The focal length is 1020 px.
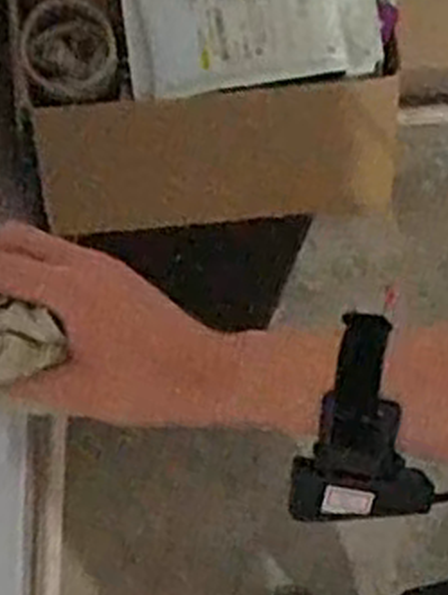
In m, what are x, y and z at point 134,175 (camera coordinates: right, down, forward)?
(-0.086, -0.114, 0.980)

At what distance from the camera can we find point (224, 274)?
105.2cm

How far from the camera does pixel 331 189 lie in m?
1.030

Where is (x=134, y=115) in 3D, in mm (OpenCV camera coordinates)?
(-84, -165, 957)

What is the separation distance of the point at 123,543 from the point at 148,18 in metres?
0.761

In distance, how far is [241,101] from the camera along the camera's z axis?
0.969m

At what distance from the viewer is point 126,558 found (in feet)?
4.625

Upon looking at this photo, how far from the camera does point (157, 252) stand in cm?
102.3

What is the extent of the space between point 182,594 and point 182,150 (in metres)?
0.705

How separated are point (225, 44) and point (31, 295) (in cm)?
52.5

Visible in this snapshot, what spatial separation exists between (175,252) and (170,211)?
45mm

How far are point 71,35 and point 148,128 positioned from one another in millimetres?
111

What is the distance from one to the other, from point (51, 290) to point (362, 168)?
58.3 centimetres

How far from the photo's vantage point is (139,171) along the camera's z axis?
3.210 ft

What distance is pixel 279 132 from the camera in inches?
38.90

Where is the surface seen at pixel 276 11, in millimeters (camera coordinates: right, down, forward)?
(46, -256, 957)

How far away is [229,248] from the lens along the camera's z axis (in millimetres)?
1040

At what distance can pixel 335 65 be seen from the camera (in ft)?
3.161
